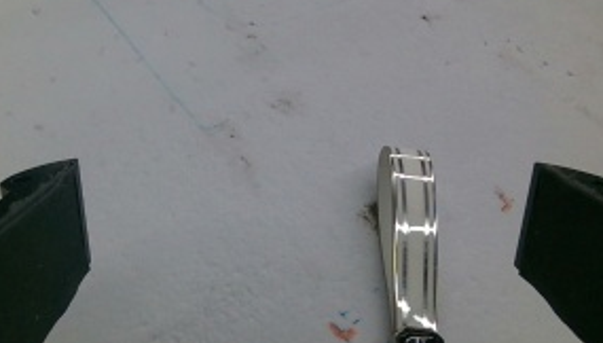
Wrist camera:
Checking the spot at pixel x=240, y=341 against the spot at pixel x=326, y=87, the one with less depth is the spot at pixel x=240, y=341.
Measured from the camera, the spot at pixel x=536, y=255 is 98 millimeters away.
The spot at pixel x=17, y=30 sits 227 millimeters from the camera.
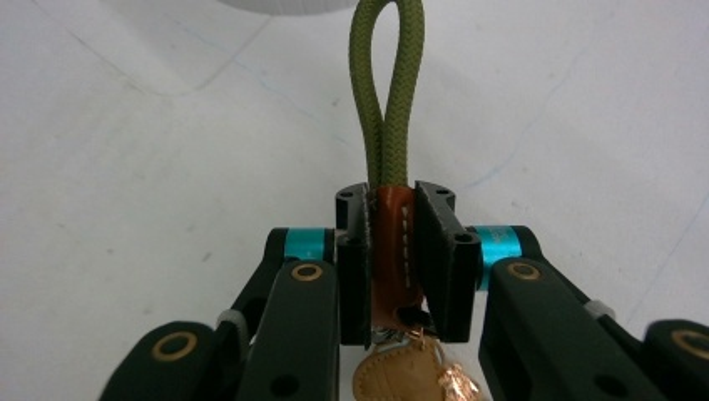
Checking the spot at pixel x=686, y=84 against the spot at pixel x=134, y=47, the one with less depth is the spot at pixel x=686, y=84.
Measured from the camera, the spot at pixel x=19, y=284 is 156 millimeters away.
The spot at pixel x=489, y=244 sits 81 millimeters from the camera.
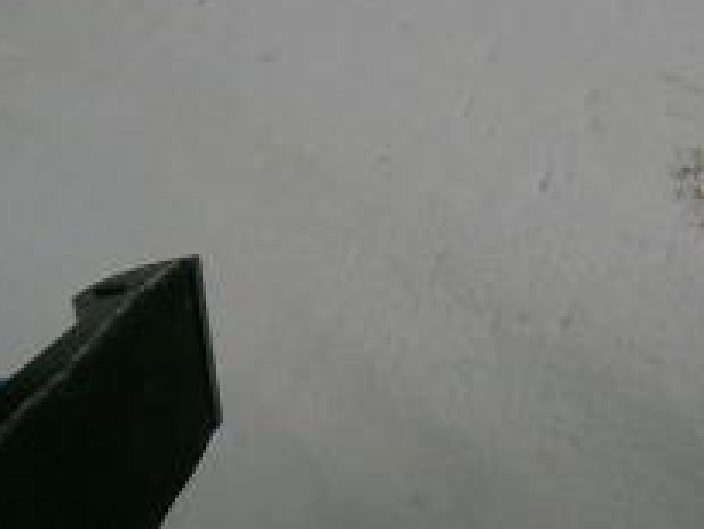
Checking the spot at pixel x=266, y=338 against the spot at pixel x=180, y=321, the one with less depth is the spot at pixel x=180, y=321.
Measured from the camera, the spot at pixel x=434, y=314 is 145 millimeters away.
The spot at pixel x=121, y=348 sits 80 millimeters from the camera.
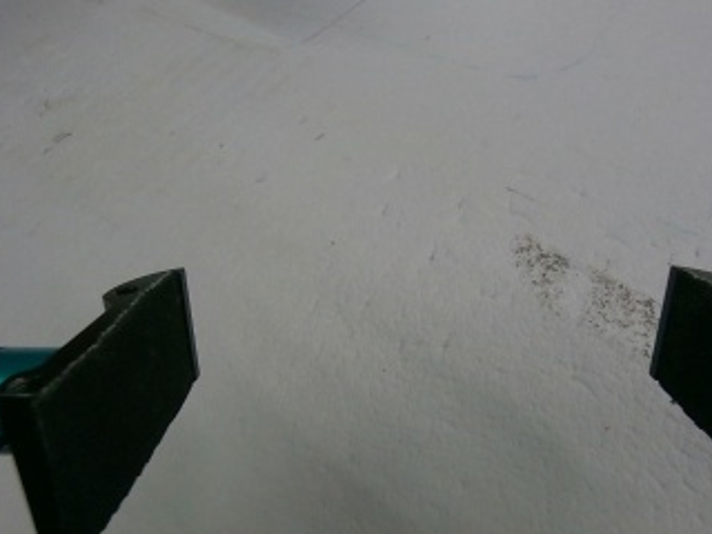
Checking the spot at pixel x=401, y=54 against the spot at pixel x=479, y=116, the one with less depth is the spot at pixel x=479, y=116.
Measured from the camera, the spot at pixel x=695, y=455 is 120 millimeters away.
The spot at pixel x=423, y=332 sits 150 millimeters from the camera.
